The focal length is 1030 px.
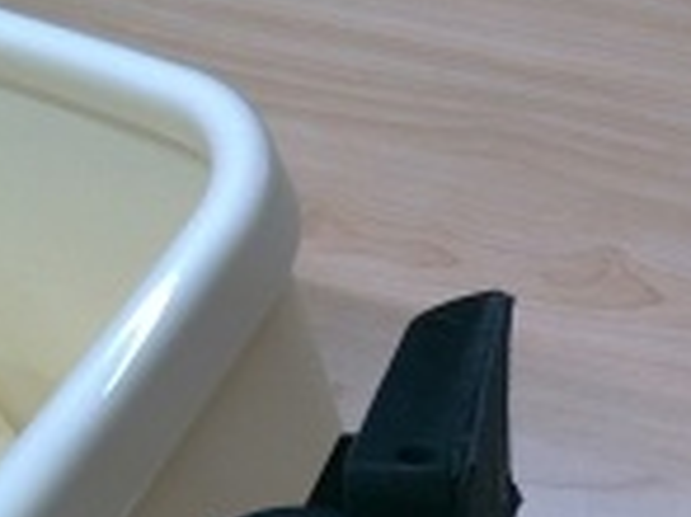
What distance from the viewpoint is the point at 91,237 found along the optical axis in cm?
22.4

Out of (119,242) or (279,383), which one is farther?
(119,242)

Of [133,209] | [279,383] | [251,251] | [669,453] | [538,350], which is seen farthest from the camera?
[538,350]

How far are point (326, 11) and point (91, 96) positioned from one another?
27.6 cm

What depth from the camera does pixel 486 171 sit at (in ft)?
1.188

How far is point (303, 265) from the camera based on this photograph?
0.351 metres

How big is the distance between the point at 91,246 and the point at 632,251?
0.171m

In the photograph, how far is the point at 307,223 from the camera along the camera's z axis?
1.196 ft

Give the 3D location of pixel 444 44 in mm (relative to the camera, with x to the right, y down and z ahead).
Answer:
(41, -86, 418)

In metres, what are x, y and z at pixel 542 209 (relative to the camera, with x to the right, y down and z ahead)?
(0.067, -0.017, 0.343)

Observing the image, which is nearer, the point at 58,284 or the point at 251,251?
the point at 251,251

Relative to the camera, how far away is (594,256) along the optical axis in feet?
1.060

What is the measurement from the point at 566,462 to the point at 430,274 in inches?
3.34

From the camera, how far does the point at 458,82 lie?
400 mm

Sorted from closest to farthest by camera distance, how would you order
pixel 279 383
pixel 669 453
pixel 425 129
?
pixel 279 383 → pixel 669 453 → pixel 425 129

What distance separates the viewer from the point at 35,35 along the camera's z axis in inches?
7.52

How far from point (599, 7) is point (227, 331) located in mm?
311

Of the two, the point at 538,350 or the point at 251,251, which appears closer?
the point at 251,251

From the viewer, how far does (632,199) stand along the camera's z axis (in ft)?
1.104

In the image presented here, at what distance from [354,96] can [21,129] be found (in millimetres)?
210

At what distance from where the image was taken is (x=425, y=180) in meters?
0.365

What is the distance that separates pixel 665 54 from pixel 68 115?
25.9 cm

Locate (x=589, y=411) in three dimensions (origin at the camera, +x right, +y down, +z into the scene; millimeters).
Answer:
(69, 44, 284)
